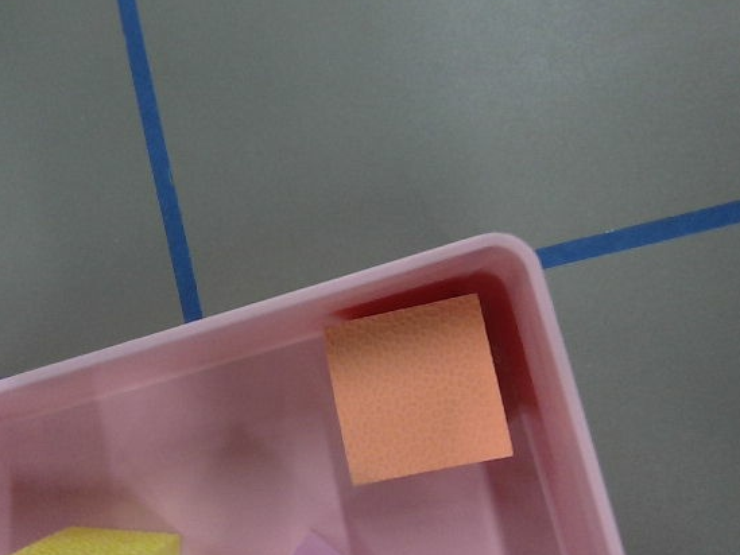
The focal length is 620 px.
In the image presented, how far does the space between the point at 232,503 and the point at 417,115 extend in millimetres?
211

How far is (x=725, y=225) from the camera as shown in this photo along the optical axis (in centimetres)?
28.5

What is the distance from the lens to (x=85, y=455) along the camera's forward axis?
0.314 meters

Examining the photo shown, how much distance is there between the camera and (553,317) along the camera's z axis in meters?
0.191

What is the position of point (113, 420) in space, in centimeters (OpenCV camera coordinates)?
(-13.0, 7.3, 31.3)

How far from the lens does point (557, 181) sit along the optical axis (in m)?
0.296

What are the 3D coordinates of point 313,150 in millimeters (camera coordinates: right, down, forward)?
(-28, -64, 313)

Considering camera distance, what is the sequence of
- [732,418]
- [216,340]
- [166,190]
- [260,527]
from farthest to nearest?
[166,190] > [260,527] > [732,418] > [216,340]

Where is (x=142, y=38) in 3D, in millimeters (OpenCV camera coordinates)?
(-121, -127, 330)

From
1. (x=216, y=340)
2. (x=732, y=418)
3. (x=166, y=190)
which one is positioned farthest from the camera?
(x=166, y=190)

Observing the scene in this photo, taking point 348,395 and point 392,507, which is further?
point 392,507

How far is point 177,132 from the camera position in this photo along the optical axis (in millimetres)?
323

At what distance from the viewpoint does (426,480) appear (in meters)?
0.290

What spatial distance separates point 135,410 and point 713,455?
27.5cm

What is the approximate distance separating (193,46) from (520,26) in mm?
167

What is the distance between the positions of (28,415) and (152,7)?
0.224m

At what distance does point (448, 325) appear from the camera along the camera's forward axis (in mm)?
234

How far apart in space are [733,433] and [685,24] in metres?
0.189

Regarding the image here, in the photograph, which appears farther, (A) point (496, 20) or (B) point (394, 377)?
(A) point (496, 20)

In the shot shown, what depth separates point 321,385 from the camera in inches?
11.84

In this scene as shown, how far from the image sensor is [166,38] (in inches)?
12.91

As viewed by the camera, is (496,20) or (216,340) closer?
(216,340)

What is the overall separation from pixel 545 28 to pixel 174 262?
21.7cm
